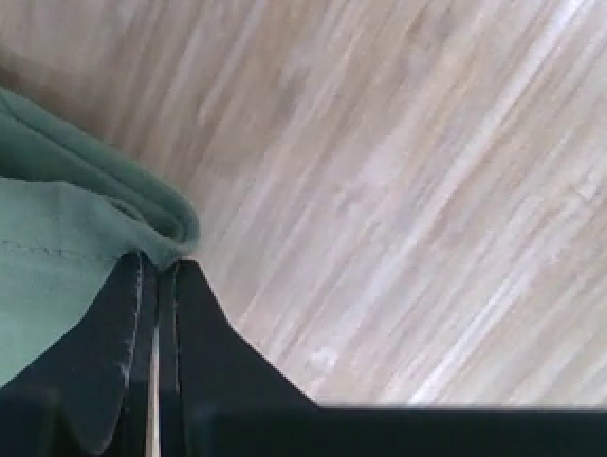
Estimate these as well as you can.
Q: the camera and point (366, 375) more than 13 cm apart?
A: yes
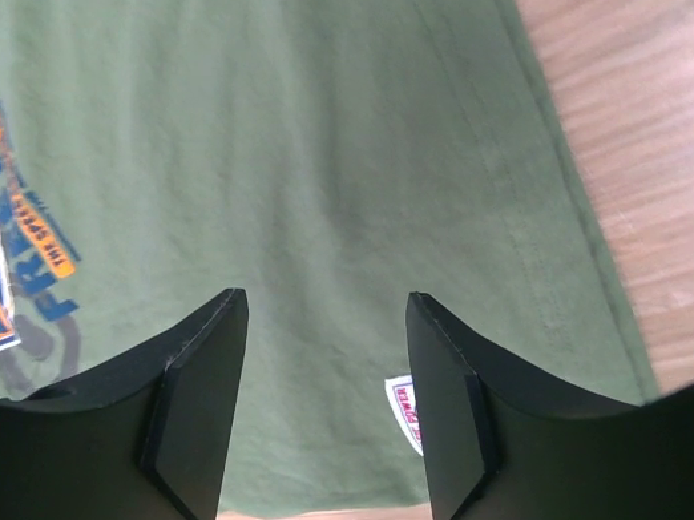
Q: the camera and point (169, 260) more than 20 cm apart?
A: yes
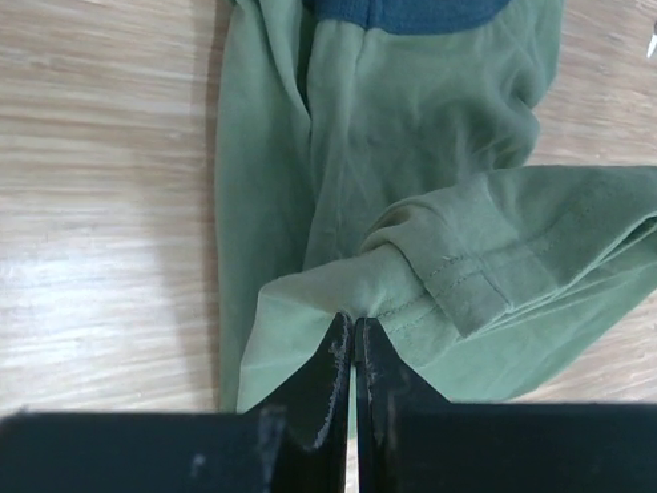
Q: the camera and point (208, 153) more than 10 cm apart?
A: yes
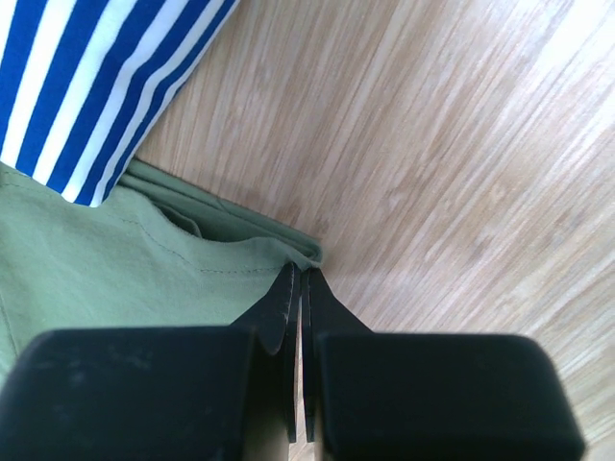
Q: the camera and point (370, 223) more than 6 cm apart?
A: yes
